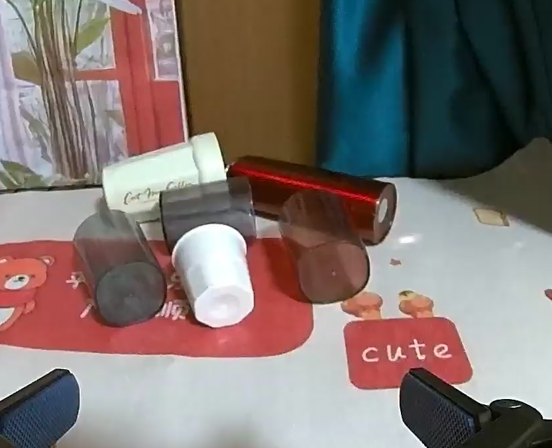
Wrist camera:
the small white cup at pixel (213, 276) depth estimate (cm): 37.1
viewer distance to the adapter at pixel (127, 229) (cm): Adapter not visible.
shiny red tumbler position in the image: (316, 194)
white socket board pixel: Not found.
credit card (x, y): No credit card visible.
depth reading for the smoky grey cup at pixel (120, 270) (cm): 36.8
